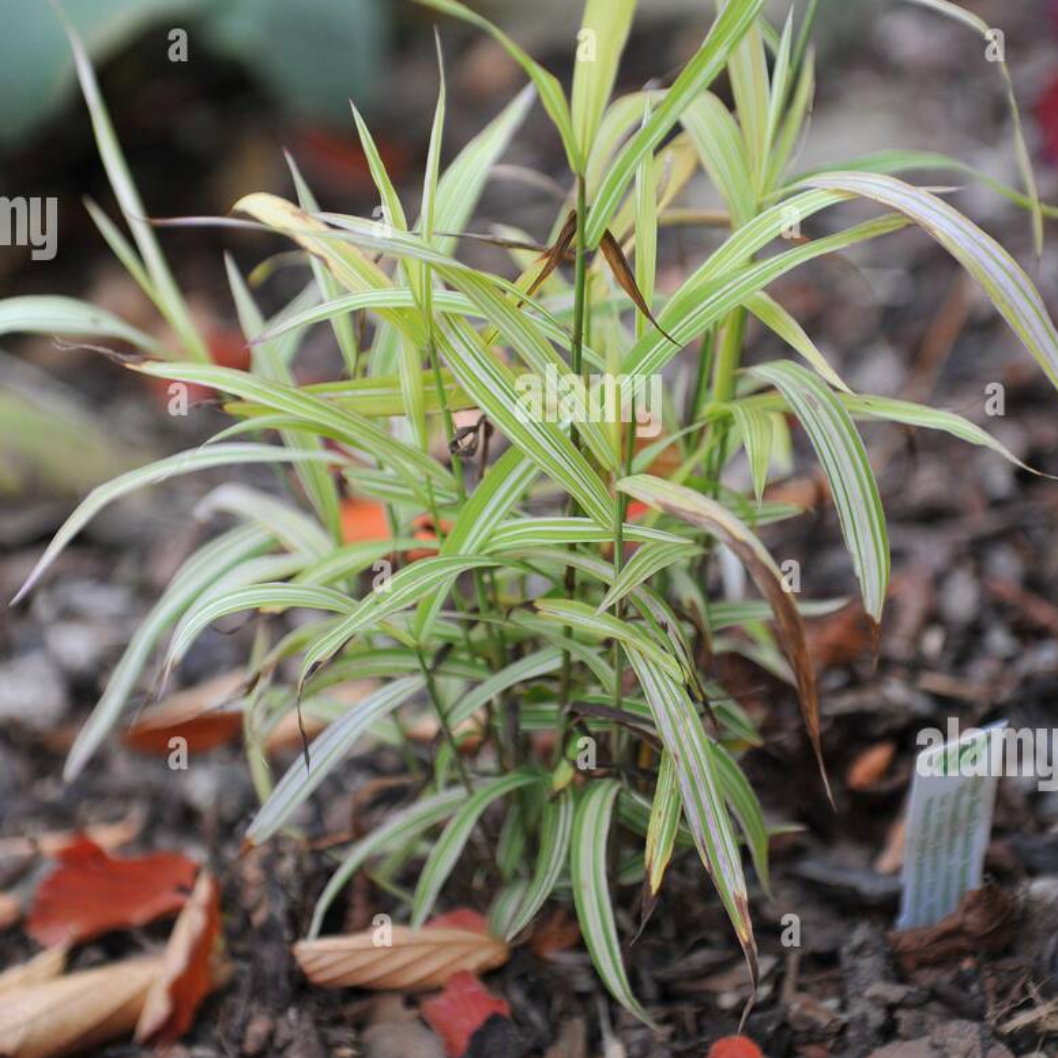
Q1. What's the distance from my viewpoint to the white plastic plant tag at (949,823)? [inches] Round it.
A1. 28 in

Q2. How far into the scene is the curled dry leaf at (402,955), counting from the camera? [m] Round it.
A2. 0.74 m

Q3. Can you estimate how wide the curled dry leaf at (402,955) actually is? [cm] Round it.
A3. 2 cm

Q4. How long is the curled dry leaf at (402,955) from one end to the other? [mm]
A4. 65 mm

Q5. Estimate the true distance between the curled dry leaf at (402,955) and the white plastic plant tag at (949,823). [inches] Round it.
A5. 7 in

